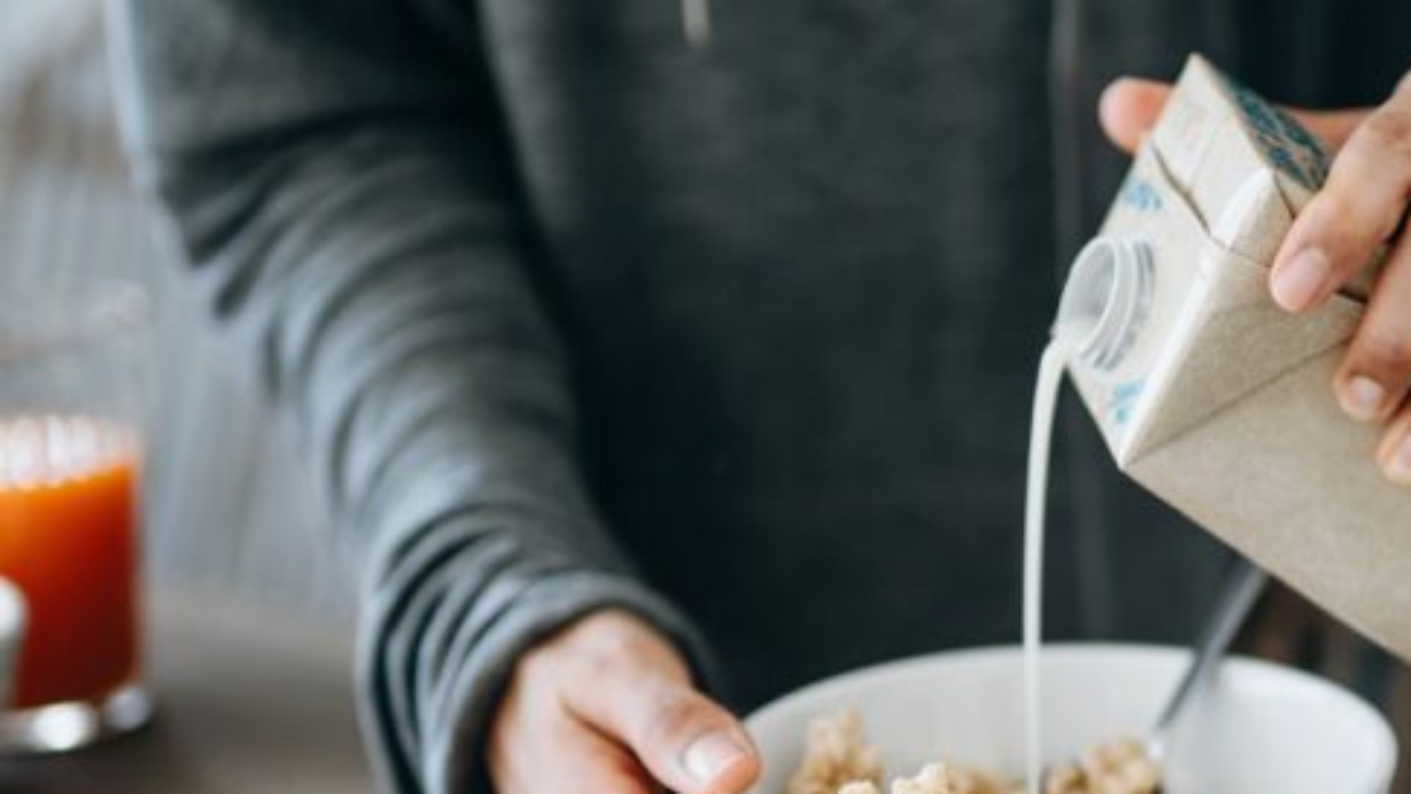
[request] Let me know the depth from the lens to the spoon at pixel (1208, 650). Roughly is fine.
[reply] It's roughly 32 inches from the lens.
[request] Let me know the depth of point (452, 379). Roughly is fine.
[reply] It's roughly 38 inches from the lens.
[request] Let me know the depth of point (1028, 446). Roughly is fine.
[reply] It's roughly 43 inches from the lens.
